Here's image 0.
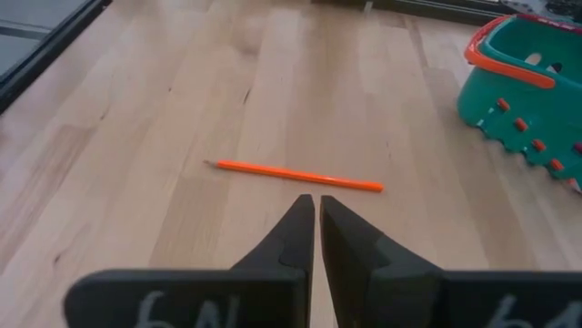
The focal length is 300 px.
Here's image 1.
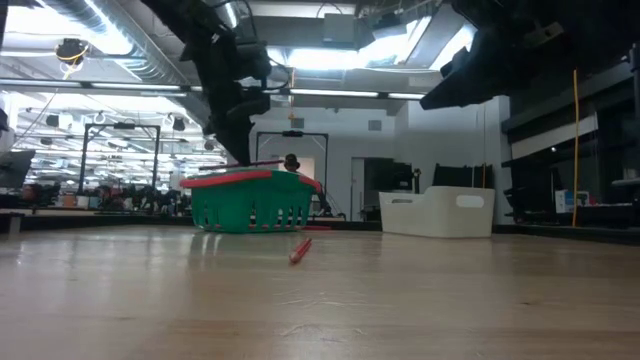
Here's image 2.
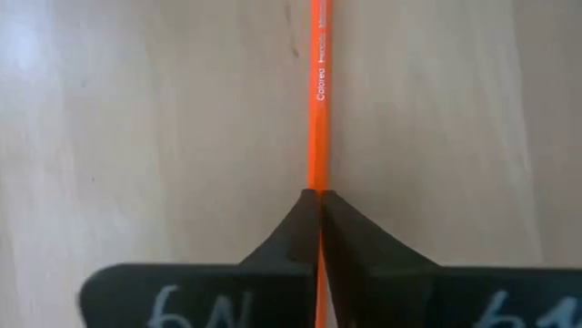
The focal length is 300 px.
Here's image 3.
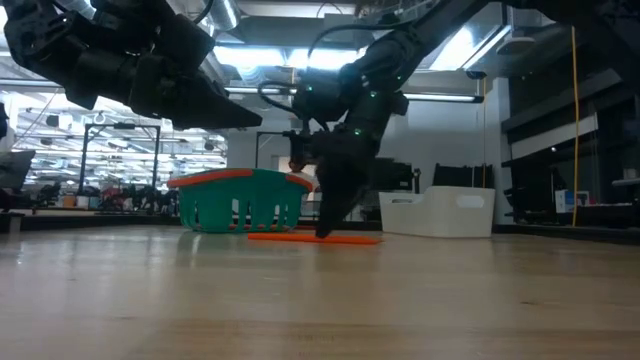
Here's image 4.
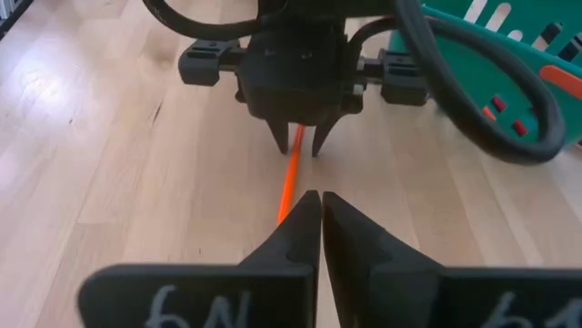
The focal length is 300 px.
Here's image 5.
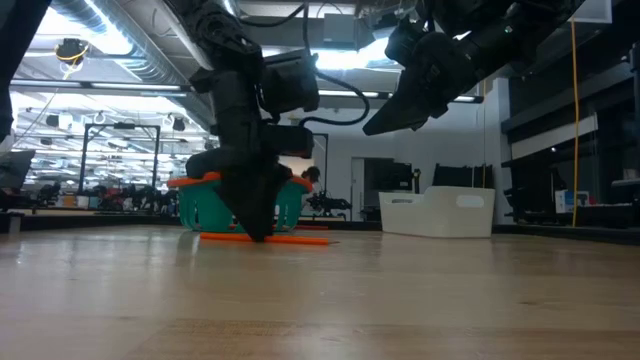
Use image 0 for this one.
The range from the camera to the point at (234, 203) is 10.3 in.
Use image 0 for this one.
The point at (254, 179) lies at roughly 11.0 in from the camera.
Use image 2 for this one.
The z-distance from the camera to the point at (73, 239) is 5.3 in.
